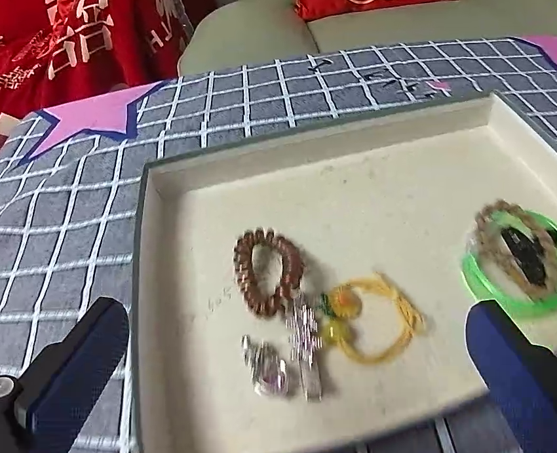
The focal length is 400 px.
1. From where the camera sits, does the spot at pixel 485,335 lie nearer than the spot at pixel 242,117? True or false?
true
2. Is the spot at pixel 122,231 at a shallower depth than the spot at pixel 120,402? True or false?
false
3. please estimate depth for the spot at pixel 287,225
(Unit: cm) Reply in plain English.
25.8 centimetres.
